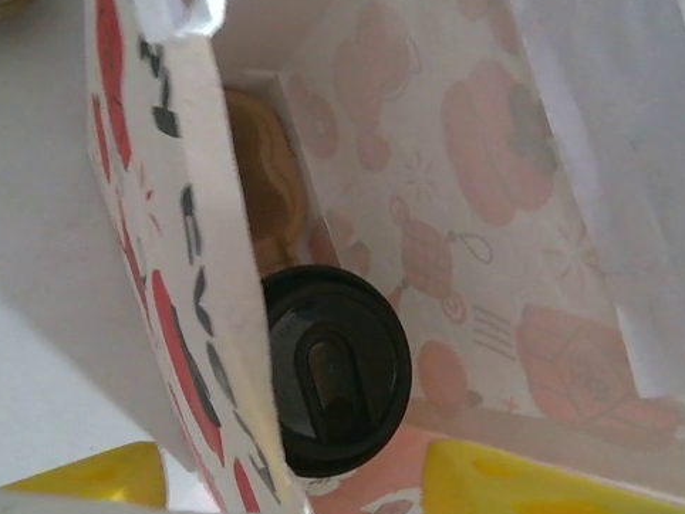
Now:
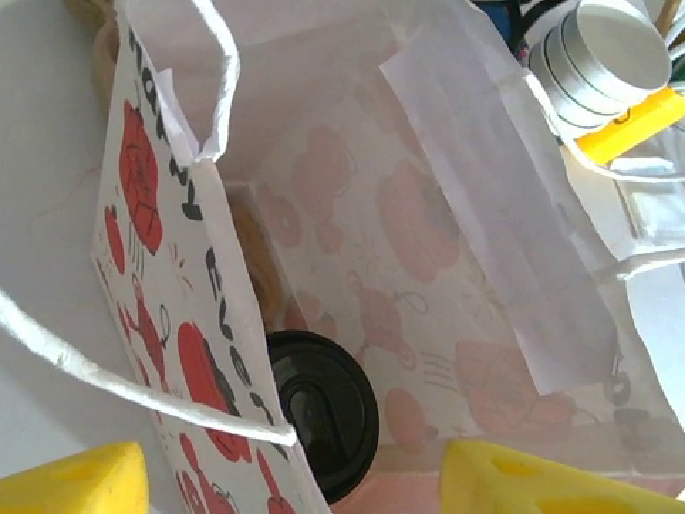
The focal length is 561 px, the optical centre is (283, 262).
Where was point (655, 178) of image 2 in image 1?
hidden
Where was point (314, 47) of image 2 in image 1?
out of view
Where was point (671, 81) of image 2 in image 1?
out of view
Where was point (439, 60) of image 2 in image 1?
out of view
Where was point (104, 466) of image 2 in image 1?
on the gripper
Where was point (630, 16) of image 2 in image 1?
out of view
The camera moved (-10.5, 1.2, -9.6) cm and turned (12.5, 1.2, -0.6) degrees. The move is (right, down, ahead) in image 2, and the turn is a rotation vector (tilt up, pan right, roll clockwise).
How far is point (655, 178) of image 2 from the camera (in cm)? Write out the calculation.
Match in image 1: hidden, so can't triangulate
Estimated depth ≈ 60.2 cm
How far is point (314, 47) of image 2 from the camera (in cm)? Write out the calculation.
Match in image 1: out of view, so can't triangulate
Estimated depth ≈ 24.6 cm
